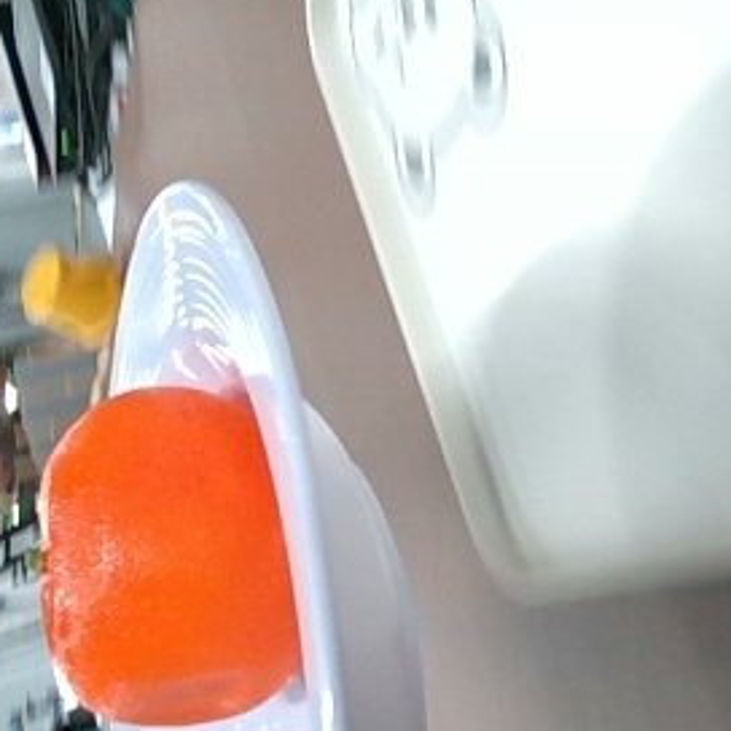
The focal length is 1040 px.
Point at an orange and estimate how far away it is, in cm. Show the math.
Location: (167, 600)
Endpoints: (134, 390), (187, 722)
Apparent span = √((187 - 134)² + (722 - 390)²) = 336 px
True span ≈ 6.9 cm
Distance = focal length · true span / apparent span = 1040 · 6.9 / 336 = 21.4 cm
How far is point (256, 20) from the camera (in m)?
0.541
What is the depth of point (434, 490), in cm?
48.3
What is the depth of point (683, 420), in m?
0.287
